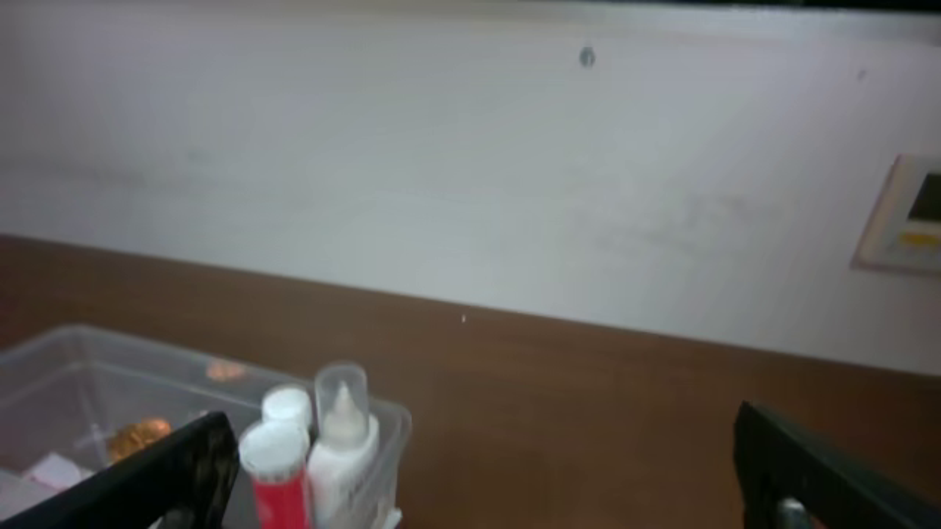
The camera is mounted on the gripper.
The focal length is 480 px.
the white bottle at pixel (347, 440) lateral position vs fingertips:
left 73 millimeters
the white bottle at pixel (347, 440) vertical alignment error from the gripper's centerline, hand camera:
down 146 millimeters
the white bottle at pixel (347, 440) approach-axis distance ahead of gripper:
146 millimeters
